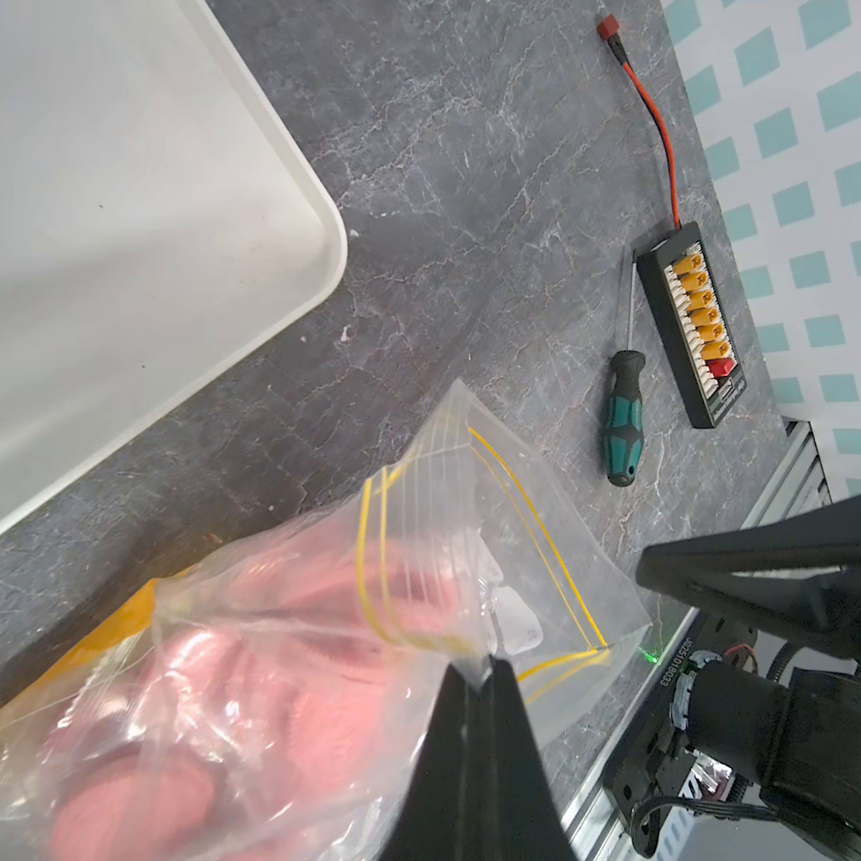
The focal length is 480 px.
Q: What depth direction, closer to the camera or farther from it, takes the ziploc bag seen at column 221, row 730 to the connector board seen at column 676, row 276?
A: farther
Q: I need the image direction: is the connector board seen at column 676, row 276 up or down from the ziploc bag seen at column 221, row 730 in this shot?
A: up
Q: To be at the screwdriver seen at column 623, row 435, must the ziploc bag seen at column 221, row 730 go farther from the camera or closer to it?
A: farther
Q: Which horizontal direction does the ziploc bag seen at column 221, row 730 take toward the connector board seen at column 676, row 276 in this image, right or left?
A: right
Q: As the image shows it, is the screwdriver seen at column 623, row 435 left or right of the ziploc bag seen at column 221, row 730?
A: right
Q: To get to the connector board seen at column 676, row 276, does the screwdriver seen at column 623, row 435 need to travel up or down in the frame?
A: up
